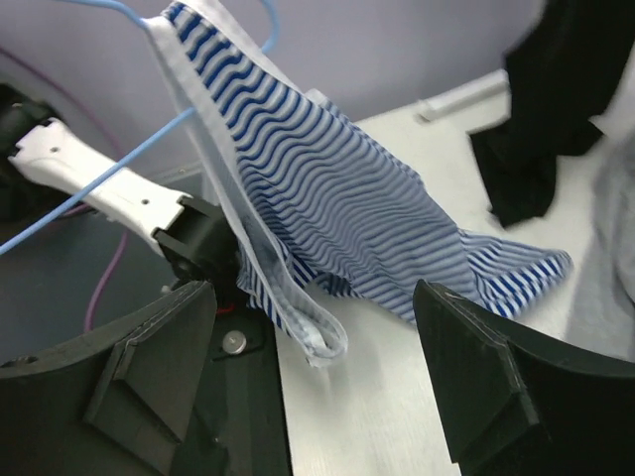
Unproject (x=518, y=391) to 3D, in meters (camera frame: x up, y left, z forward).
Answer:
(-0.032, -0.042, 0.080)

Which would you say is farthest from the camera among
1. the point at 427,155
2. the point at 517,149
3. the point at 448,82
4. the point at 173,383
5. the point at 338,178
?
the point at 448,82

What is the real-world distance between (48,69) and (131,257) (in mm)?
284

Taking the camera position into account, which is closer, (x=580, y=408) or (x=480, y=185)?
(x=580, y=408)

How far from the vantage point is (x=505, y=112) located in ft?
1.95

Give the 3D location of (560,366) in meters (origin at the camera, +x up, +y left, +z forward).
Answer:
(-0.023, -0.044, 0.070)

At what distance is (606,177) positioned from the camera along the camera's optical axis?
0.46 metres

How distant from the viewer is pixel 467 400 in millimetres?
106

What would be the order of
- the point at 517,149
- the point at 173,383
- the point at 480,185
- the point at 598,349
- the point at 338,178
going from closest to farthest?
the point at 173,383 → the point at 338,178 → the point at 598,349 → the point at 517,149 → the point at 480,185

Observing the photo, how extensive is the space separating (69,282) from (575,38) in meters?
0.73

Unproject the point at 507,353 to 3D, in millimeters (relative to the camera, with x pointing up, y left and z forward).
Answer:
(-26, -42, 85)

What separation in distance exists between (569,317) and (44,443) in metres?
0.46

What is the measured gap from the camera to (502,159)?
47.4 cm

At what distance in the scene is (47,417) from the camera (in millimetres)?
61

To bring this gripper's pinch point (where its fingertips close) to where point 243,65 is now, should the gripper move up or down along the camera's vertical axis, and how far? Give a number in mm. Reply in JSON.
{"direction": "up", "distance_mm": 110}

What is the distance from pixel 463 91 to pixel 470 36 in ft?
0.29

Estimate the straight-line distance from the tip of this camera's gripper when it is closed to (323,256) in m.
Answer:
0.20

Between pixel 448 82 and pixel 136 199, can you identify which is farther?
pixel 448 82

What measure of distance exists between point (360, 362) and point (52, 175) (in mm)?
388

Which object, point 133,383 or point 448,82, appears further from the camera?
point 448,82

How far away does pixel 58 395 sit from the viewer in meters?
0.06

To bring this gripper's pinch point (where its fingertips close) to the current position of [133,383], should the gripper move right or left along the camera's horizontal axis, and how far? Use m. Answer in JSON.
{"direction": "left", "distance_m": 0.039}

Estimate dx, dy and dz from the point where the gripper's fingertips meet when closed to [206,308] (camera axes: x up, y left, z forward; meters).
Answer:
(-0.009, 0.039, 0.002)

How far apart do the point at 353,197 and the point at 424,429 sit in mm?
248

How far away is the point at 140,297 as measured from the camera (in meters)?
0.56

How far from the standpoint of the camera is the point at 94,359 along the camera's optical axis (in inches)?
2.95

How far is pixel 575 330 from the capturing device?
0.39 metres
